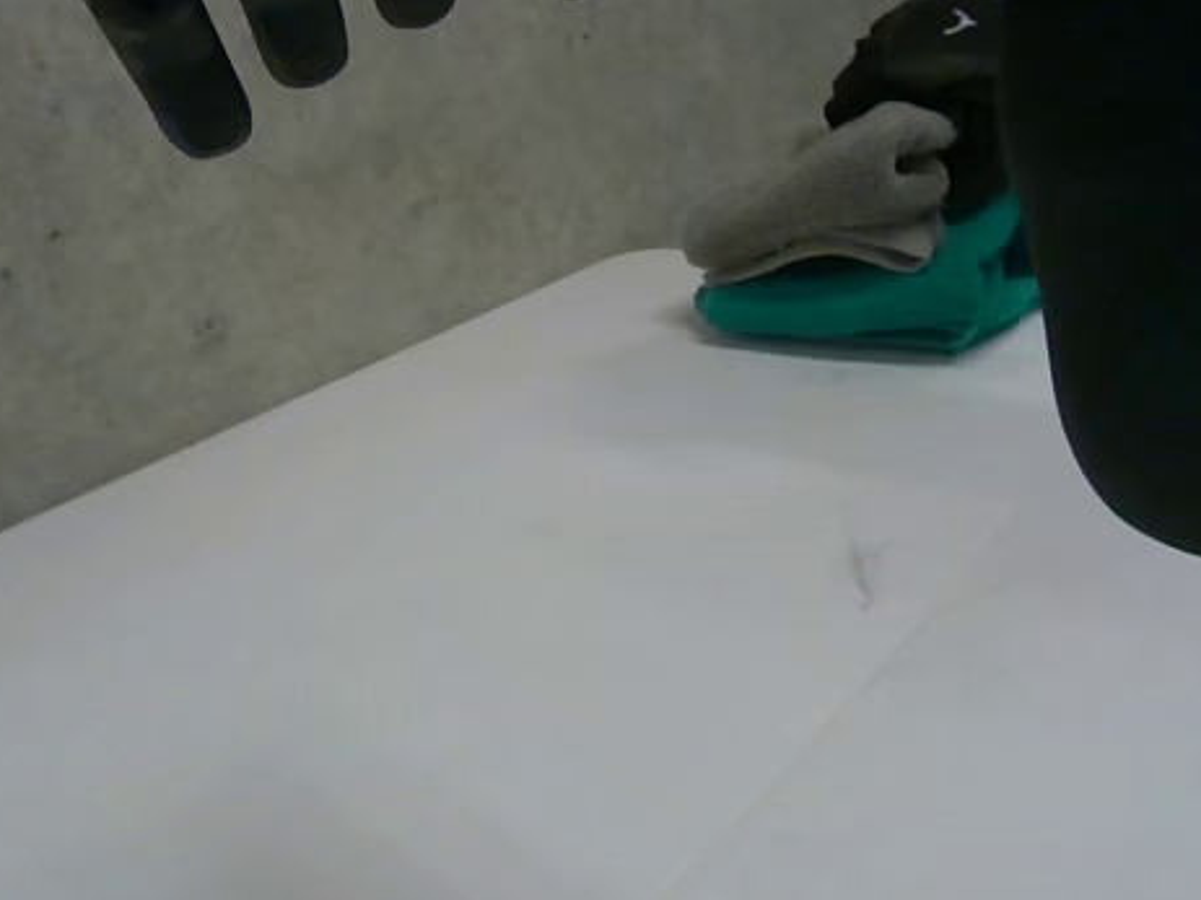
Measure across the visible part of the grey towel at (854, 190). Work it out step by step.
Actual size: about 14.4 cm
Endpoints: (711, 200), (947, 184)
Size in pixels = sqrt((947 - 711)^2 + (200 - 184)^2) = 237 px
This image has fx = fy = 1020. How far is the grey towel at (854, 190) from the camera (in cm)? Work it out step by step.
Distance from the camera = focal length * actual size / size in pixels = 1020 * 14.4 / 237 = 62.0 cm
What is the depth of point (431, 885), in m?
0.307
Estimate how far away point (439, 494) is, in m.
0.562
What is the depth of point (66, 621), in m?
0.508
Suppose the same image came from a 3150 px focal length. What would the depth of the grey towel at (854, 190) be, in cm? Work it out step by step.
Distance from the camera = focal length * actual size / size in pixels = 3150 * 14.4 / 237 = 191.4 cm
